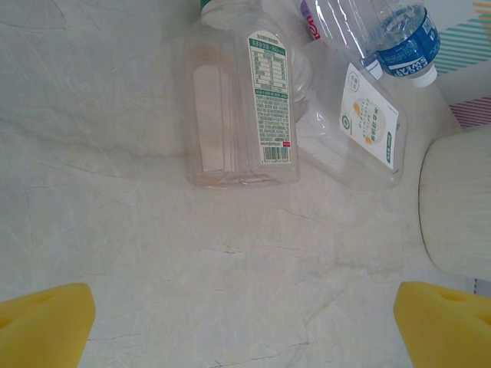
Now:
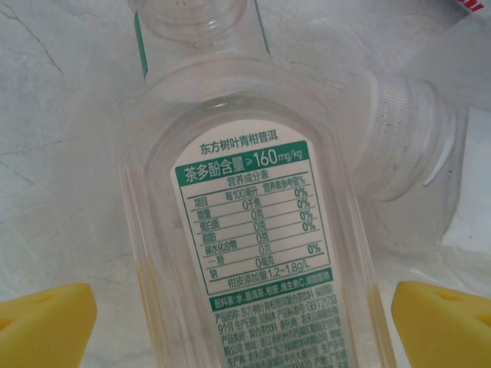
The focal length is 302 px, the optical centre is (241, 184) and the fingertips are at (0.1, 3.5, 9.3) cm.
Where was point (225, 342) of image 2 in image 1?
[257, 106]
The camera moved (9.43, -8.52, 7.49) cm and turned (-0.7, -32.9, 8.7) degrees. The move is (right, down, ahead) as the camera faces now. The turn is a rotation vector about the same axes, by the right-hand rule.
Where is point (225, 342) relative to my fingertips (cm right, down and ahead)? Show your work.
Match in image 1: (257, 106)
Lens distortion: small
With the camera's turn undone = (257, 106) rotated by (0.7, 32.9, -8.7) degrees = (442, 67)
Parallax in y = 67 - 342 = -275 px
Pixels from centre = 67 - 184 = -117 px
Depth = (focal length · move down - pixels from centre · move ahead) / parallax = (302 · (-8.52) - (-117) · 7.49) / (-275) = (-2573.04 - (-876.33)) / (-275) = -1696.71 / (-275) = 6.2 cm
Right of the camera = (x - centre x) · depth / focal length = (225 - 241) · 6.2 / 302 = -0.3 cm
Down from the camera = (y - centre y) · depth / focal length = (342 - 184) · 6.2 / 302 = 3.2 cm
From the fingertips = (right, down, depth) - fingertips = (-0.3, 3.2, 6.2) - (0.1, 3.5, 9.3) = (-0.4, -0.3, -3.1) cm
Would closing now pinch that exact spot? maybe
